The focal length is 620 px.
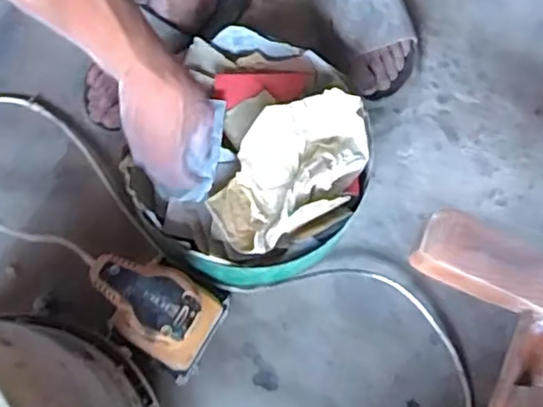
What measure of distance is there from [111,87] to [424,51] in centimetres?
40.0

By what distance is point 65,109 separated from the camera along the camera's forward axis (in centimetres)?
76.9

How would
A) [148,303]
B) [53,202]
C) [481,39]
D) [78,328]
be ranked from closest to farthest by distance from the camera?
[148,303] < [78,328] < [53,202] < [481,39]

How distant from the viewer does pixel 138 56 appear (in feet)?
1.422

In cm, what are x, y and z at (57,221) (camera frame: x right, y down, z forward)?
(-25.6, 2.2, 72.2)

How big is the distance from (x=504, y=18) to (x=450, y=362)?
46.3cm

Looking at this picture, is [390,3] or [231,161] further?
[390,3]

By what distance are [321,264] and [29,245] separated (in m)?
0.343

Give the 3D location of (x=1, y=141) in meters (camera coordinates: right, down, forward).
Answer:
(-0.339, -0.078, 0.753)

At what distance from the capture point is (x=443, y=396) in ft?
2.244

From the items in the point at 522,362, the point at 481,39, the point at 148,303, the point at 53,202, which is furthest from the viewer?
the point at 481,39

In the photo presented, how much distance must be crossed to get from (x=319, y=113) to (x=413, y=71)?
0.201 meters

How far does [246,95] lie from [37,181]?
0.280 metres

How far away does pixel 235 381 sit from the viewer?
679 mm

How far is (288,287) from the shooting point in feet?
2.341

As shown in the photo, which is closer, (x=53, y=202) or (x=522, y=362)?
(x=522, y=362)

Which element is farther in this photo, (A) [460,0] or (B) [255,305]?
(A) [460,0]

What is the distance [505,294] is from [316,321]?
0.249 meters

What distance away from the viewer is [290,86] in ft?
2.305

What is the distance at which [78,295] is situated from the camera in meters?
0.687

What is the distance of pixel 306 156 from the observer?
2.210ft

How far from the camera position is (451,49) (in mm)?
821

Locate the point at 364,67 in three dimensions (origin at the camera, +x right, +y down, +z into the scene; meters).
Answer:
(0.112, -0.166, 0.775)
